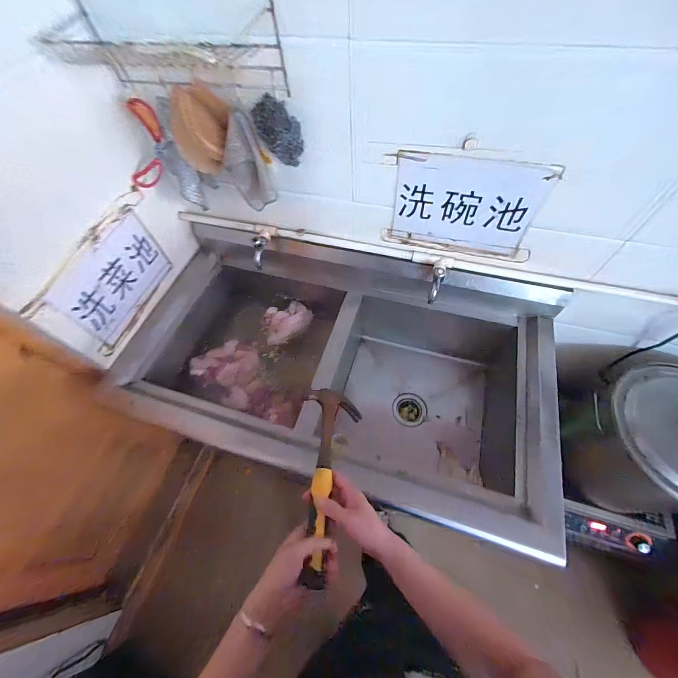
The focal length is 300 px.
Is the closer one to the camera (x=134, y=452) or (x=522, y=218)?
(x=522, y=218)

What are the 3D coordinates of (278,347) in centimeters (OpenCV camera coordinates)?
(-19.7, 2.7, 97.9)

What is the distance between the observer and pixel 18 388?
0.856 m

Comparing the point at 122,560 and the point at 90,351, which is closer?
the point at 90,351

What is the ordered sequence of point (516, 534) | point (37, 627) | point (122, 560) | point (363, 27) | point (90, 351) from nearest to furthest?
point (363, 27) → point (516, 534) → point (90, 351) → point (37, 627) → point (122, 560)

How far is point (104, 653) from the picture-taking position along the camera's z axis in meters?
0.939

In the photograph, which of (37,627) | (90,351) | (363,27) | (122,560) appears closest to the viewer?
(363,27)

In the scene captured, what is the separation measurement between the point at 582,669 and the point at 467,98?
1625 mm

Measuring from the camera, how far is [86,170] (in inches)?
25.60

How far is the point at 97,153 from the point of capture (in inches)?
25.92

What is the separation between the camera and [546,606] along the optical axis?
1.051 meters

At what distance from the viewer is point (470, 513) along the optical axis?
0.634m

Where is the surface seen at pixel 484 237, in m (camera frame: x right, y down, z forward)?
(0.343, -0.239, 0.715)

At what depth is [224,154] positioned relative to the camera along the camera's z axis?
0.663m

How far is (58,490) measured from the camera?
1.005m

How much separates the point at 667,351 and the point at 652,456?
28.1 cm

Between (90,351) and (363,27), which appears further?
(90,351)

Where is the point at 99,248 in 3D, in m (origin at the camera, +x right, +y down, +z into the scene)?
(-0.567, -0.214, 0.719)

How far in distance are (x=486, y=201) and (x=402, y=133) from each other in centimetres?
22.6

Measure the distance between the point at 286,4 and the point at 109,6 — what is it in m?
0.391

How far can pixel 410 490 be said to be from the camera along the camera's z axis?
0.656m

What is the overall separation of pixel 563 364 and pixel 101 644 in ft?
5.771

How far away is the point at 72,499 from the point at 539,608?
1.671 metres
